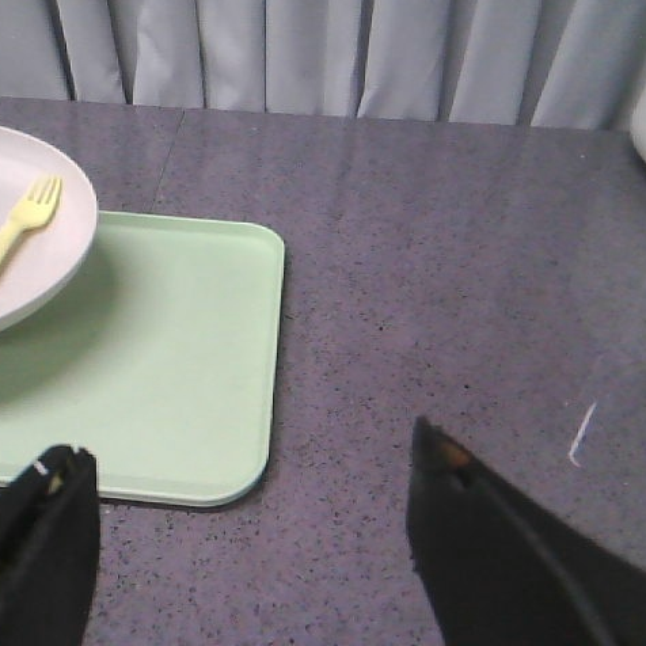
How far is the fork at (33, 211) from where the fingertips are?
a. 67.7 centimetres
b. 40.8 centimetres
b
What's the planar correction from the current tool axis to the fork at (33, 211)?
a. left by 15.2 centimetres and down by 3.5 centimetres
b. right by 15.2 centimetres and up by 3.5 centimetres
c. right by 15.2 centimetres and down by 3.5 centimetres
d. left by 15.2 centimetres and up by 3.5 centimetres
a
